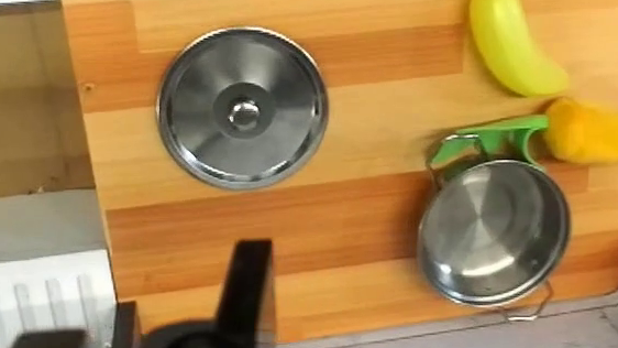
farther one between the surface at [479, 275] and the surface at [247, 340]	The surface at [479, 275]
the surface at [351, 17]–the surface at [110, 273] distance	22 centimetres
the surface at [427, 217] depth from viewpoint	48 centimetres
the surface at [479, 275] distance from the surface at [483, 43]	15 centimetres
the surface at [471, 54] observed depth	47 centimetres
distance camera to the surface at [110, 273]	51 centimetres
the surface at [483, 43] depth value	45 centimetres
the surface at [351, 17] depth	46 centimetres
